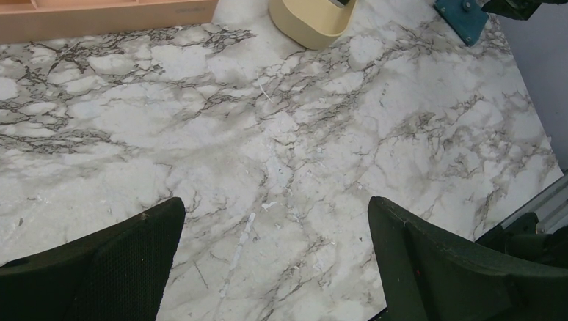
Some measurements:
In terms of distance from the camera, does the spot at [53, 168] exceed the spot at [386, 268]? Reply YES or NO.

YES

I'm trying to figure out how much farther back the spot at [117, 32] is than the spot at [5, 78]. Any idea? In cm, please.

5 centimetres

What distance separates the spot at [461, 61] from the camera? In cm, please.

56 centimetres

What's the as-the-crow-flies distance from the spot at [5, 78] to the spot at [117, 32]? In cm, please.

10 centimetres

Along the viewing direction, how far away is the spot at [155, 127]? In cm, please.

32 centimetres

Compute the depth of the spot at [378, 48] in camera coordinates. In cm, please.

48 centimetres

